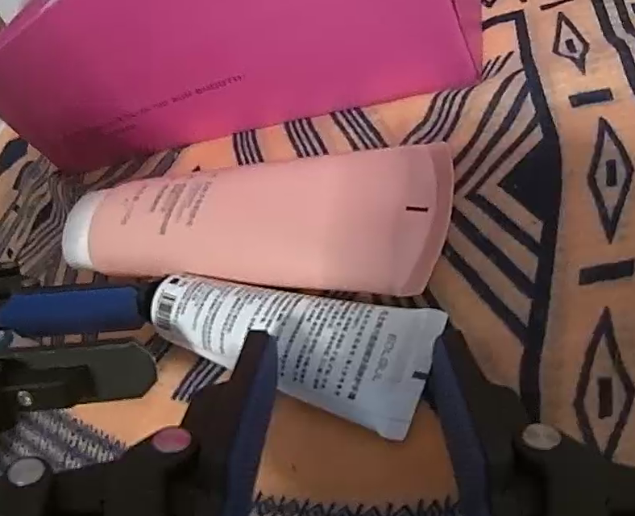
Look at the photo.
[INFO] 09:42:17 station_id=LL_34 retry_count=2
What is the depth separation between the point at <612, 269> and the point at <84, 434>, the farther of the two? 63 millimeters
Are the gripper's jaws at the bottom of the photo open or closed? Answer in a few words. open, with a gap between them
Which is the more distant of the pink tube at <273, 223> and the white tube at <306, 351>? the pink tube
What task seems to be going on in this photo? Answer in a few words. picking up the white tube
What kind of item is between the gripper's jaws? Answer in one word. tube
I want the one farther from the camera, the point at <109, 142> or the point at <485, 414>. the point at <109, 142>
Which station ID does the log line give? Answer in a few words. LL_34
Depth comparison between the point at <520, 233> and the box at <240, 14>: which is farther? the box at <240, 14>
